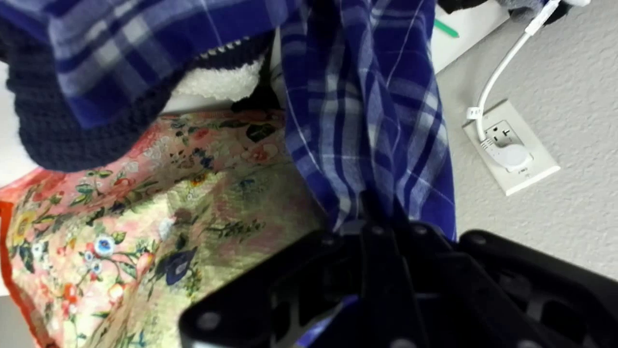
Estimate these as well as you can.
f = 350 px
[request] Check if the point at (129, 266) is closer to camera than the point at (330, 125).
[reply] nope
[request] Less than 0.2m between the lens and the point at (192, 76)?
[reply] nope
[request] Depth of the point at (490, 235) from the viewer?
[reply] The depth is 0.120m.
